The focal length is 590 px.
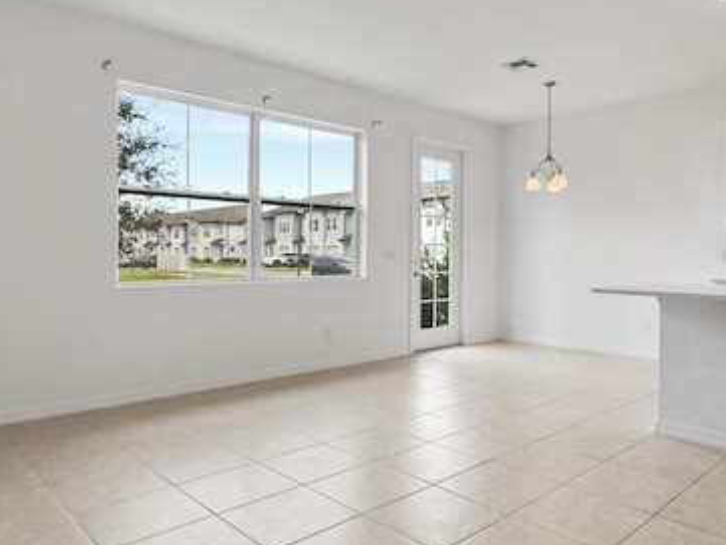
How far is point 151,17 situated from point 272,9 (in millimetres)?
925

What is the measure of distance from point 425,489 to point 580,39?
3.48 m

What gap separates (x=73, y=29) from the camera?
423 centimetres

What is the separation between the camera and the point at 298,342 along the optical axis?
18.3 feet

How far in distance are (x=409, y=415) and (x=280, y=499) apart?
151cm

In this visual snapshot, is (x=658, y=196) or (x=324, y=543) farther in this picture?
(x=658, y=196)

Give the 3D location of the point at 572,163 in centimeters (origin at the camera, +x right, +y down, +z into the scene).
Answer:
(246, -128, 674)

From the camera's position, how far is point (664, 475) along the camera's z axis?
3.02 meters

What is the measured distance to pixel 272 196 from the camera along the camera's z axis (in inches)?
214

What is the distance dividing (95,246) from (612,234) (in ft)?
16.7

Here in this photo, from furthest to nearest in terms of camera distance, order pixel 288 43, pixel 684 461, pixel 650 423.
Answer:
pixel 288 43 > pixel 650 423 > pixel 684 461

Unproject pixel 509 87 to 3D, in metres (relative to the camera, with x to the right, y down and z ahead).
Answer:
(1.48, -1.86, 5.76)

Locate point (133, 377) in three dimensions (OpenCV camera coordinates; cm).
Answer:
(-168, 76, 461)

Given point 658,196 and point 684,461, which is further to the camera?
point 658,196

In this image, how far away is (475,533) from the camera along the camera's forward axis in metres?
2.47

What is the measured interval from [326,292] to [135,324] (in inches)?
70.8

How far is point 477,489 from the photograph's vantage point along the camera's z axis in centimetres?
290

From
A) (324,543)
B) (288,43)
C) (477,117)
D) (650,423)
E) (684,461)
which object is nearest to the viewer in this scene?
(324,543)

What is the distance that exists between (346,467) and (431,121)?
14.8 ft

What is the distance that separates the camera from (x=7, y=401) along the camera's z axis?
409 cm

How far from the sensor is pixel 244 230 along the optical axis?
5.29 m

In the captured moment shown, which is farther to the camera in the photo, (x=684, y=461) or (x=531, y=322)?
(x=531, y=322)

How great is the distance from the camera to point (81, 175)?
4.33 metres
